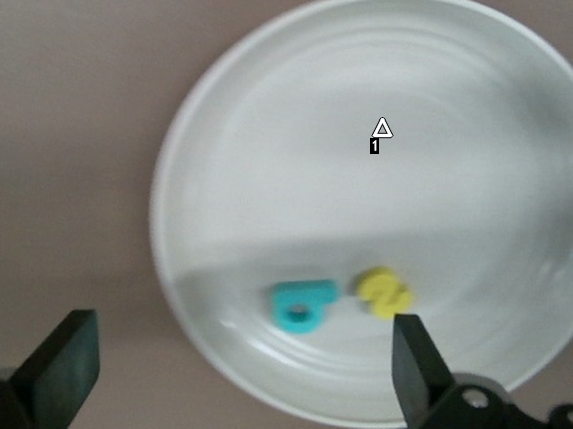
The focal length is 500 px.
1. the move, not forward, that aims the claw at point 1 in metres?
0.056 meters to the right / 0.059 meters up
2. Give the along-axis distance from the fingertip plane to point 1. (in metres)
0.070 meters
